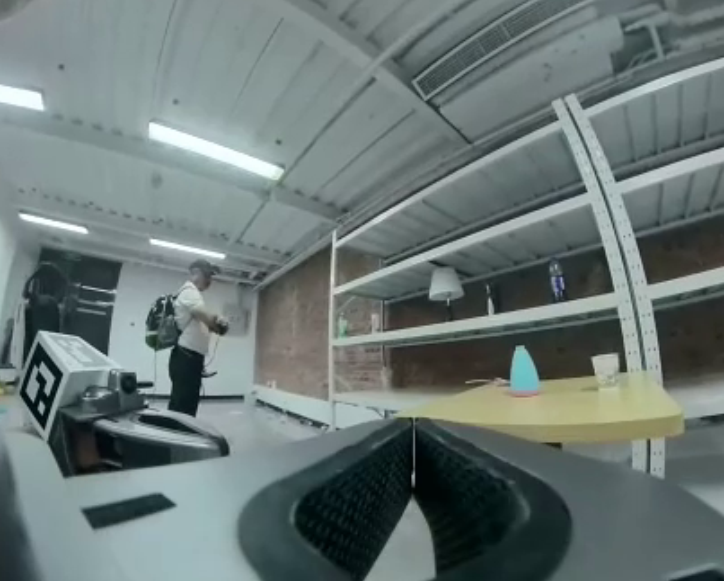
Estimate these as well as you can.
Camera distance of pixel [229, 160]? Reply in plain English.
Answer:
Its depth is about 7.1 ft.
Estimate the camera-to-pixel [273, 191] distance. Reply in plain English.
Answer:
Somewhere near 9.9 ft.
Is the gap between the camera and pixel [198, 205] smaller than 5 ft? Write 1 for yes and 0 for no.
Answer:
0
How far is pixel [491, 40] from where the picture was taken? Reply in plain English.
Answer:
About 3.8 ft from the camera.
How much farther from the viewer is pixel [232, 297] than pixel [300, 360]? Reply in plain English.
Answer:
6.6 ft, approximately.
